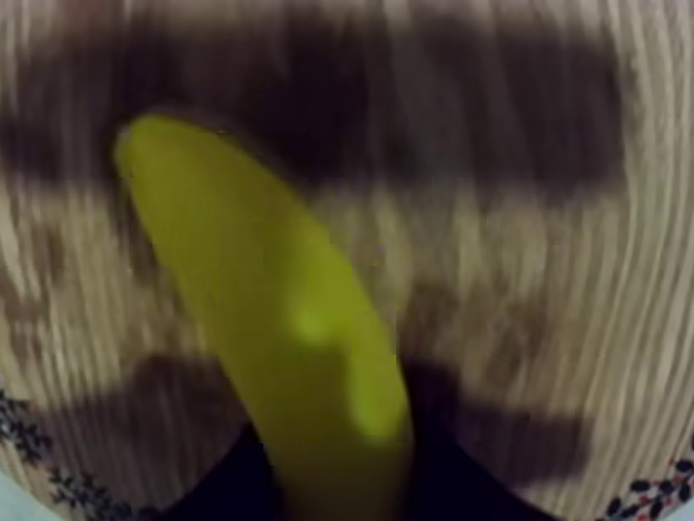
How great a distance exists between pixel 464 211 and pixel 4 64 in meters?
0.118

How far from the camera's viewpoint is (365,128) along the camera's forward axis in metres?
0.114

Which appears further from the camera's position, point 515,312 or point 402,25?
point 515,312

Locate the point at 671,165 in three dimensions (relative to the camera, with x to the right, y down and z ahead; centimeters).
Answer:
(8.2, -2.4, 11.6)

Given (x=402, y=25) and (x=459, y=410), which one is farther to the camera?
(x=459, y=410)

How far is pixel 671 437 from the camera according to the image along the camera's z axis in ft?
0.493

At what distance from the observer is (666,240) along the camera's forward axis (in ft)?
0.406

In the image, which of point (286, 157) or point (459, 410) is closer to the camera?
point (286, 157)

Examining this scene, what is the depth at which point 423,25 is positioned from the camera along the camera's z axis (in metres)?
0.105

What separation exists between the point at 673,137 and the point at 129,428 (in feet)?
0.566

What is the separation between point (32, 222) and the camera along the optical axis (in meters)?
0.121

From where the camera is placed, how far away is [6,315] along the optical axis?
131 mm

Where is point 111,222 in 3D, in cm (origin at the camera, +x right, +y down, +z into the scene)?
(-5.8, -0.9, 12.2)

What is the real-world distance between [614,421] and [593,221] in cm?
6.8

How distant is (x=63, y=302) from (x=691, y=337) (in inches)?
7.10

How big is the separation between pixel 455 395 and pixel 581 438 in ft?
0.156

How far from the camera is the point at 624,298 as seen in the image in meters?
0.130

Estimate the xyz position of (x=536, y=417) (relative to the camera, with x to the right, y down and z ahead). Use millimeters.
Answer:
(56, 46, 145)

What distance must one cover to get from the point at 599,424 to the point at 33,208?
0.566 feet

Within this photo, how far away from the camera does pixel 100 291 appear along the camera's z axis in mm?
129

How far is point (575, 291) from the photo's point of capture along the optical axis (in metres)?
0.130
